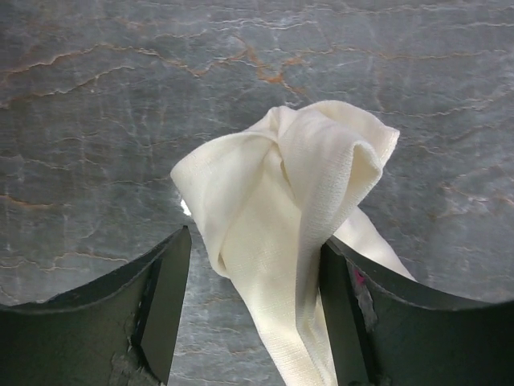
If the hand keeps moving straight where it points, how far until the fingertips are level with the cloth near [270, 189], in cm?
2.5 cm.
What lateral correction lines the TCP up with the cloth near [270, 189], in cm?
Right 1.0 cm.
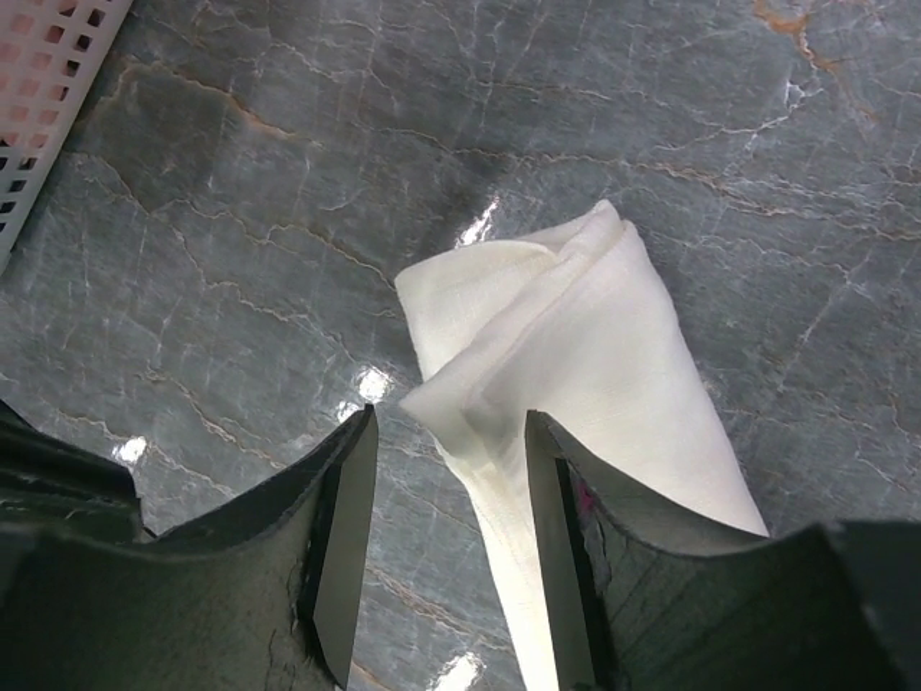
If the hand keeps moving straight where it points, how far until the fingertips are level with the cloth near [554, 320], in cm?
1.9 cm.
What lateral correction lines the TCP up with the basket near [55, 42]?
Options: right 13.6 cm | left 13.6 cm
left 13.6 cm
